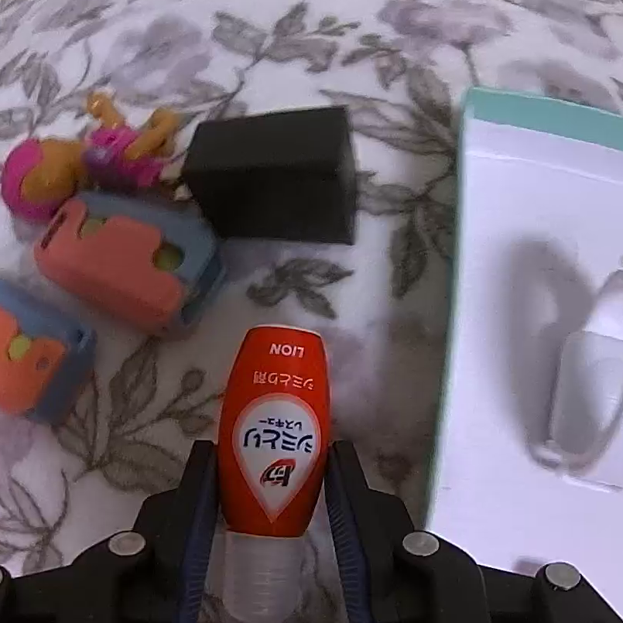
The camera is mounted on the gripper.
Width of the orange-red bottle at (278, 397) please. ~25 millimeters
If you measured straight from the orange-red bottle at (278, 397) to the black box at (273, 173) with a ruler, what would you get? ~64 millimeters
